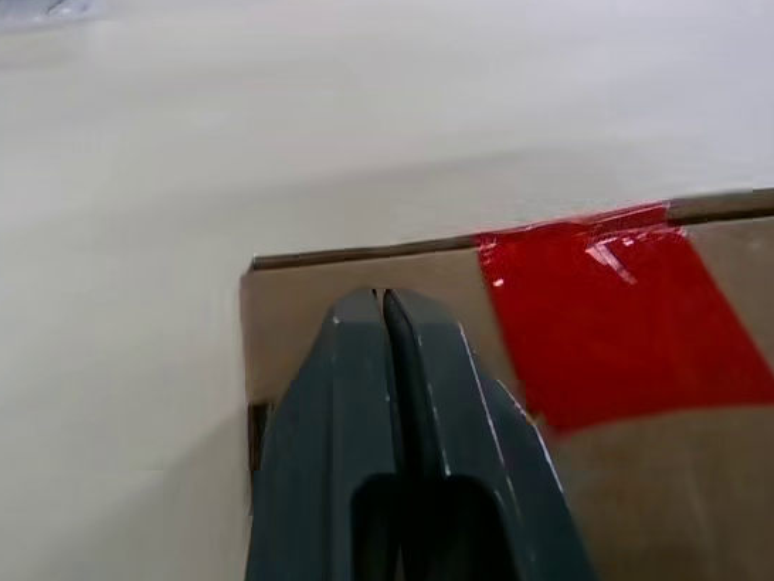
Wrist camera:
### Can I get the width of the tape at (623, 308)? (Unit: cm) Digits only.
4.2

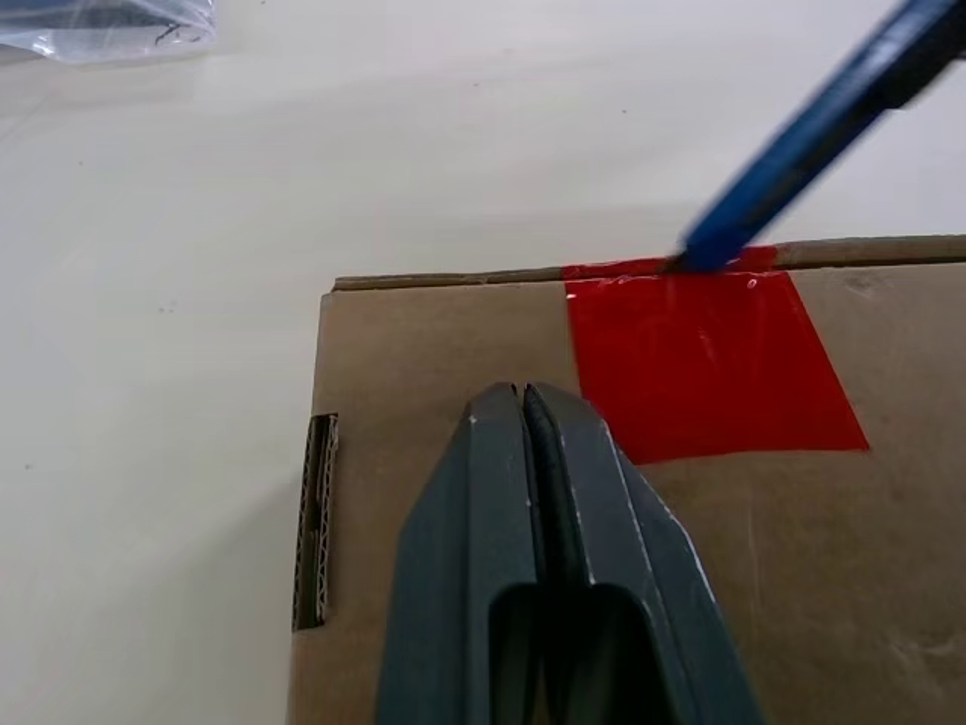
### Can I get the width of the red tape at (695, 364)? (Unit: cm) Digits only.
4.7

